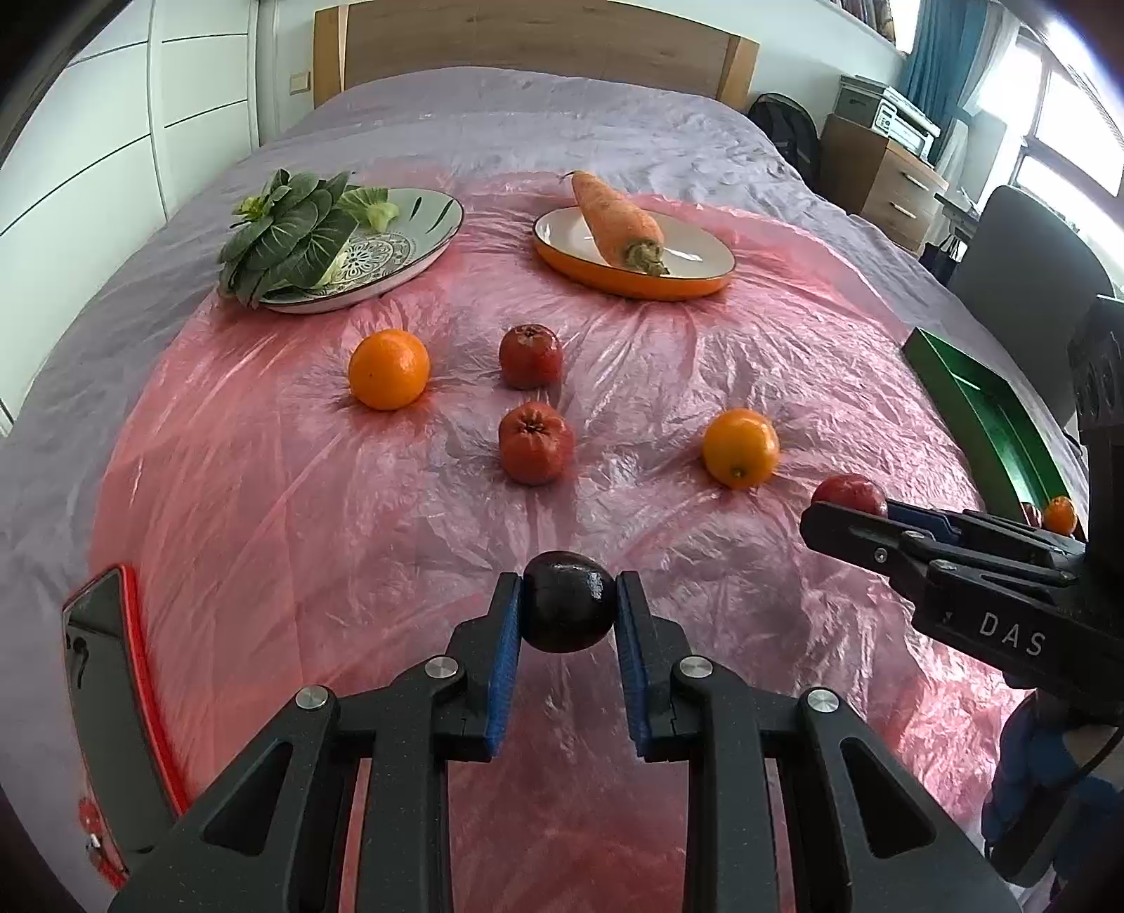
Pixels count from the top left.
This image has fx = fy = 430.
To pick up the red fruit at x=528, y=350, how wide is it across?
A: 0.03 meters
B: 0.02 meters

A: 0.03 meters

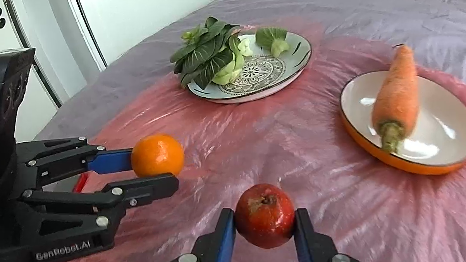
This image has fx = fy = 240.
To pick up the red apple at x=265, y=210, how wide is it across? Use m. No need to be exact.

0.03 meters

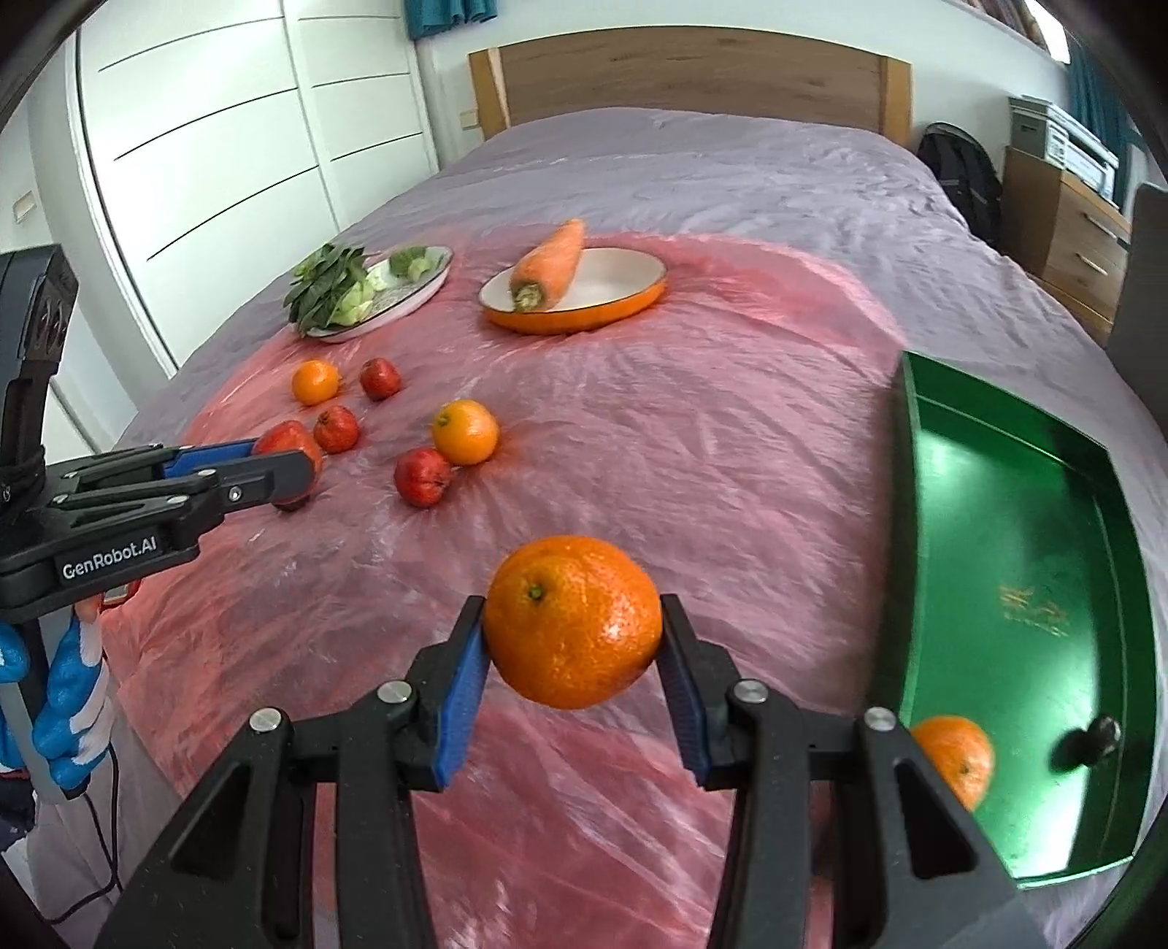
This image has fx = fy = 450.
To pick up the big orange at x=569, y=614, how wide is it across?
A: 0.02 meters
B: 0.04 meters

B: 0.04 meters

